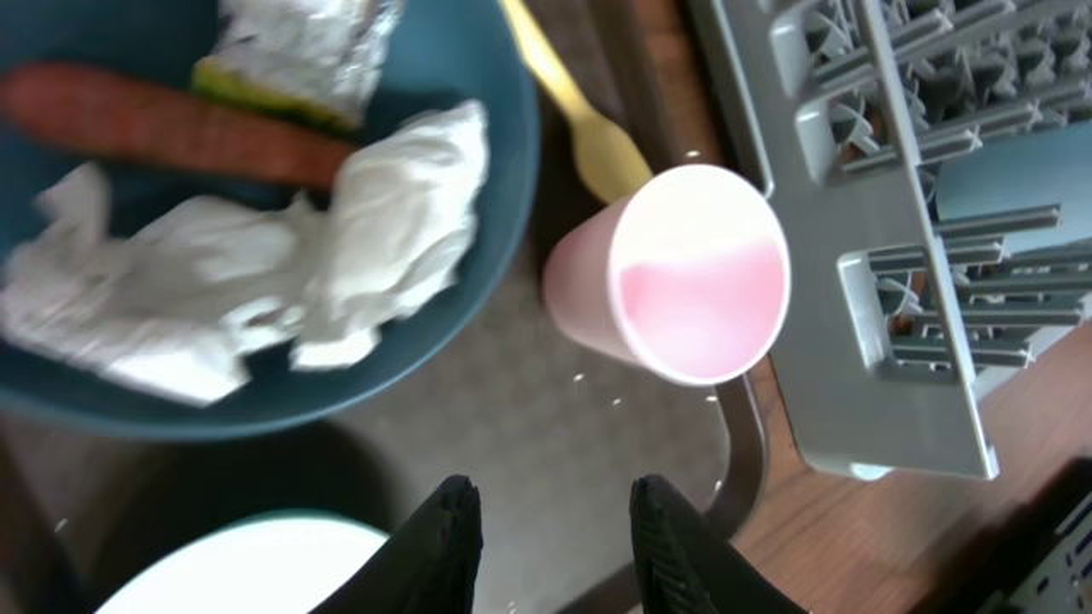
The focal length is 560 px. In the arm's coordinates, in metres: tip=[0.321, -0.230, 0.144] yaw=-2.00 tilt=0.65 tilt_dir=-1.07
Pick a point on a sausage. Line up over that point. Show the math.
Sausage: pixel (108, 116)
Going straight down, the gripper lands at: (397, 404)
Error right in the image ≈ -0.095 m
Error up in the image ≈ 0.095 m
Image right, in the arm's axes = (cos(yaw), sin(yaw)) = (cos(-2.00), sin(-2.00)) = (-0.416, -0.909)
Image up, in the arm's axes = (-sin(yaw), cos(yaw)) = (0.909, -0.416)
Move = error right × image right + error up × image up = -0.095 × (-0.416, -0.909) + 0.095 × (0.909, -0.416) = (0.126, 0.047) m
Target = tip + move = (0.321, -0.230) + (0.126, 0.047) = (0.447, -0.183) m
Length of the move = √(0.126² + 0.047²) = 0.134 m
Lined up before the move (within 0.02 m)? 0.134 ≥ 0.02, so no
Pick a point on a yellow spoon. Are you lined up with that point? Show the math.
Yellow spoon: pixel (611, 167)
Going straight down, the gripper lands at: (397, 404)
Error right in the image ≈ 0.095 m
Error up in the image ≈ 0.110 m
Image right, in the arm's axes = (cos(yaw), sin(yaw)) = (cos(-2.00), sin(-2.00)) = (-0.416, -0.909)
Image up, in the arm's axes = (-sin(yaw), cos(yaw)) = (0.909, -0.416)
Move = error right × image right + error up × image up = 0.095 × (-0.416, -0.909) + 0.110 × (0.909, -0.416) = (0.060, -0.132) m
Target = tip + move = (0.321, -0.230) + (0.060, -0.132) = (0.381, -0.362) m
Length of the move = √(0.060² + (-0.132)²) = 0.145 m
Lined up (within 0.02 m)? 0.145 ≥ 0.02, so no
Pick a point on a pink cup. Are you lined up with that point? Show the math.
Pink cup: pixel (666, 283)
Going straight down, the gripper lands at: (397, 404)
Error right in the image ≈ 0.112 m
Error up in the image ≈ 0.054 m
Image right, in the arm's axes = (cos(yaw), sin(yaw)) = (cos(-2.00), sin(-2.00)) = (-0.416, -0.909)
Image up, in the arm's axes = (-sin(yaw), cos(yaw)) = (0.909, -0.416)
Move = error right × image right + error up × image up = 0.112 × (-0.416, -0.909) + 0.054 × (0.909, -0.416) = (0.002, -0.124) m
Target = tip + move = (0.321, -0.230) + (0.002, -0.124) = (0.323, -0.354) m
Length of the move = √(0.002² + (-0.124)²) = 0.124 m
Lined up (within 0.02 m)? 0.124 ≥ 0.02, so no
